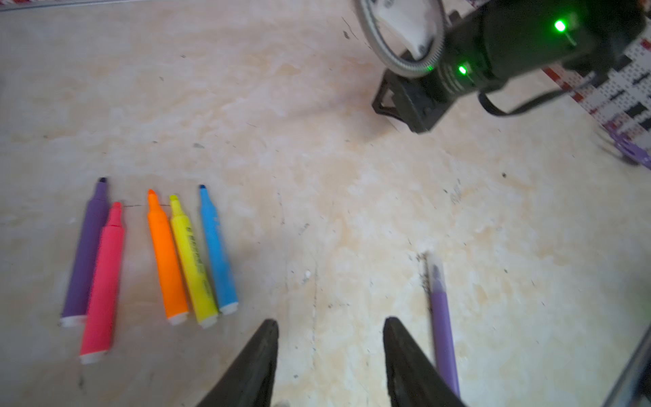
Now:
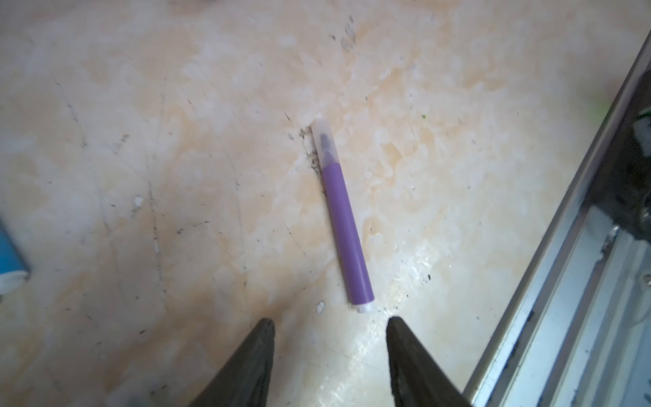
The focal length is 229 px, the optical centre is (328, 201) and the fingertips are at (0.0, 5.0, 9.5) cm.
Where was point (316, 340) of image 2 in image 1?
out of view
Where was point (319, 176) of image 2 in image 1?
[427, 295]
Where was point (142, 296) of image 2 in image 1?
[299, 348]
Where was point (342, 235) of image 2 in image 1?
[443, 351]
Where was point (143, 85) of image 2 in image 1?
[322, 192]
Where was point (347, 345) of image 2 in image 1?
out of view
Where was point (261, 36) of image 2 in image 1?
[398, 177]
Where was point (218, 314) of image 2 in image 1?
[347, 383]
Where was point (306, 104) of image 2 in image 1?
[423, 236]
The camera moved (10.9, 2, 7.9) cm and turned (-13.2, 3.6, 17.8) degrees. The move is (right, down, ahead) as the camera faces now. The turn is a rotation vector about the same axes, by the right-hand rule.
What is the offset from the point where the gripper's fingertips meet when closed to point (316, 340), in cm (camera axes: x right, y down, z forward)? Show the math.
In image 1: out of view, so can't triangulate
Estimated depth ≈ 14.9 cm
Right of the camera ≈ -0.8 cm
Down from the camera ≈ 8.5 cm
From the fingertips = (right, down, depth) − fingertips = (-0.8, 8.5, 14.9) − (0.0, 5.0, 9.5) = (-0.8, 3.5, 5.4) cm
Between the fingers? no
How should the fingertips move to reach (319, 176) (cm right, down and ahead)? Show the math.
In image 1: (427, 295)
Lens distortion: small
Corrected for the turn = (427, 295) rotated by (13.2, -3.6, -17.8) degrees = (420, 208)
Parallax in x = 420 − 319 = 101 px
Pixels from centre = 420 − 328 = 92 px
Depth = (focal length × move right − pixels from centre × move ahead) / parallax = (229 × 10.9 − 92 × 7.9) / 101 = (2496.1 − 726.8) / 101 = 1769.3 / 101 = 17.5 cm
Right of the camera = (x − centre x) × depth / focal length = (319 − 328) × 17.5 / 229 = -0.7 cm
Down from the camera = (y − centre y) × depth / focal length = (176 − 201) × 17.5 / 229 = -1.9 cm
From the fingertips = (right, down, depth) − fingertips = (-0.7, -1.9, 17.5) − (0.0, 5.0, 9.5) = (-0.7, -6.9, 8.0) cm
Between the fingers? no
